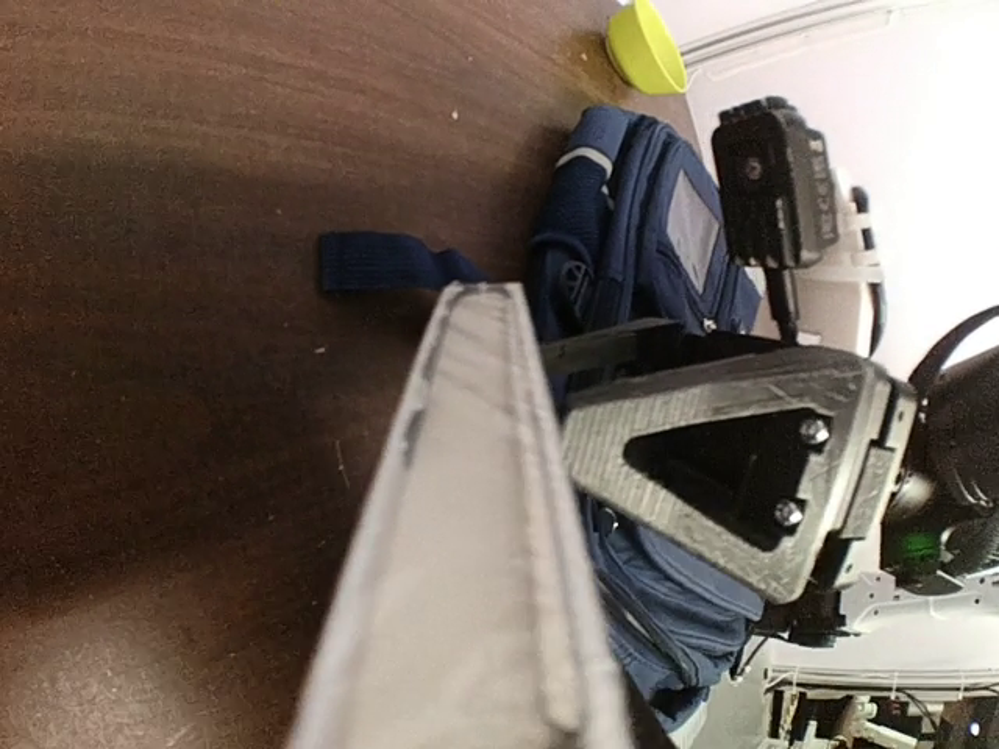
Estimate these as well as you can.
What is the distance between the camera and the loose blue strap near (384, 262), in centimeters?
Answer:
about 20.1 cm
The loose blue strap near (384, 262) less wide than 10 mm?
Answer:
no
